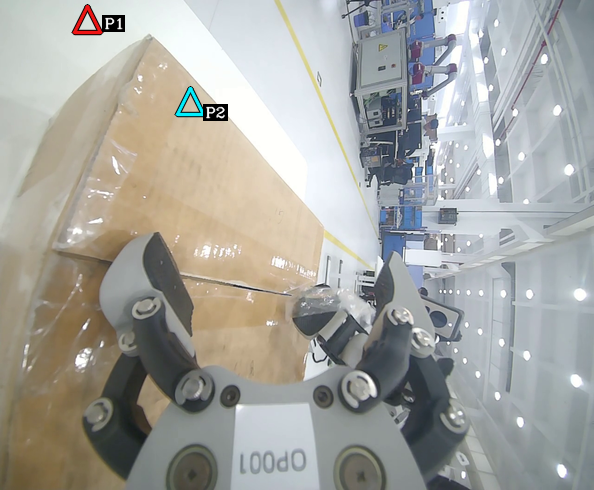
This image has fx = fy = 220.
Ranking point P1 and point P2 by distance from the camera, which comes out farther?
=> Point P1.
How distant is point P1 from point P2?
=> 22 cm.
